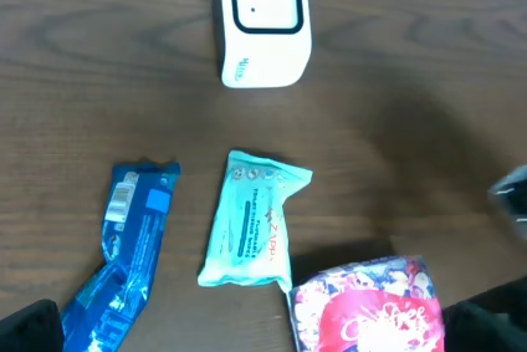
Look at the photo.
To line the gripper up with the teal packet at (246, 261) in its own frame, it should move 0.4cm left and 14.0cm down.
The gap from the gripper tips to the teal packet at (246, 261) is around 24.9cm.
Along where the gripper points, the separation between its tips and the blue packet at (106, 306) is 16.4cm.
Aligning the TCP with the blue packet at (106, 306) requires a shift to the left.
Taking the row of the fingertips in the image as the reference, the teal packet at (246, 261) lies above it.
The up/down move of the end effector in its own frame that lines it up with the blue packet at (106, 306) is 15.0cm down.
